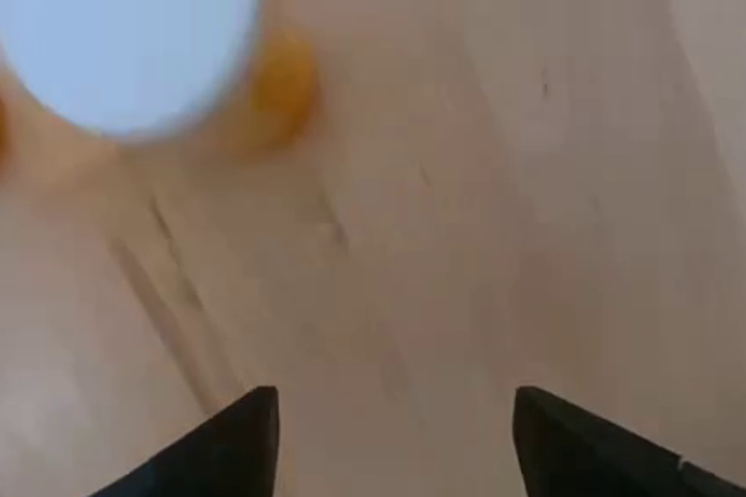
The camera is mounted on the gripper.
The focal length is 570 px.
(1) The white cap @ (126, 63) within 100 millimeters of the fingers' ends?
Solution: yep
